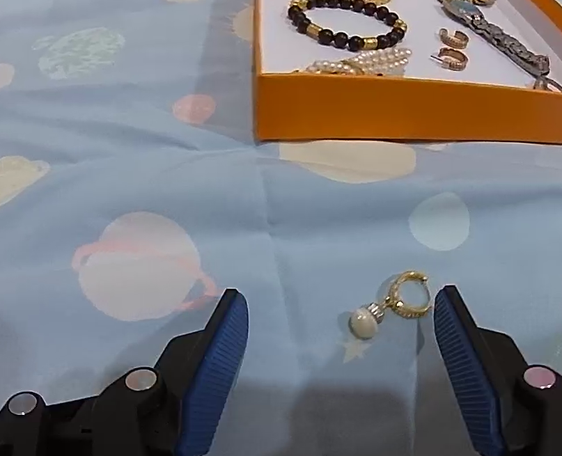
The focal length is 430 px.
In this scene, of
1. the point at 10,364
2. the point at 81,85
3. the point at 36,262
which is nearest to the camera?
the point at 10,364

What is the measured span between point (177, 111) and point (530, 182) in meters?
0.156

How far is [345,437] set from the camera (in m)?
0.109

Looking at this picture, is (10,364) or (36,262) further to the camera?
(36,262)

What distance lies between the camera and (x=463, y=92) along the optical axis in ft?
0.490

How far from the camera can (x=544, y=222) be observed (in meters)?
0.150

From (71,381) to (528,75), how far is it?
0.884 ft

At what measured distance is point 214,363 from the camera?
0.095 m

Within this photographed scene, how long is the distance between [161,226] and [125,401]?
78 millimetres

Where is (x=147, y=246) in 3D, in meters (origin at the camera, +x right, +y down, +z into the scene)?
(-0.045, 0.007, 0.141)

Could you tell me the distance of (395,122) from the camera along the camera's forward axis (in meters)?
0.162

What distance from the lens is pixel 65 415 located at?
7.8 cm

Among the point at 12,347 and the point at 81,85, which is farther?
the point at 81,85

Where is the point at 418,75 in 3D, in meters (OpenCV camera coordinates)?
(0.069, -0.078, 0.201)

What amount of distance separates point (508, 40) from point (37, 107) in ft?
0.882

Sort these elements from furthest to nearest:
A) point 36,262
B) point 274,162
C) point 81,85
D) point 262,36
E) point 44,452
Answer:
point 262,36 → point 81,85 → point 274,162 → point 36,262 → point 44,452

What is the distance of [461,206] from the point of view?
15.4cm

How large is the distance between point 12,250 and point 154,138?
0.240 ft

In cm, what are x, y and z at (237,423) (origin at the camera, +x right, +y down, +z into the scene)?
(-1.3, 5.5, 11.1)

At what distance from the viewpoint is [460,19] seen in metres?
0.244

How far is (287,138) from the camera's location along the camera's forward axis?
0.550 feet

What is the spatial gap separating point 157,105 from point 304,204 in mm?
83
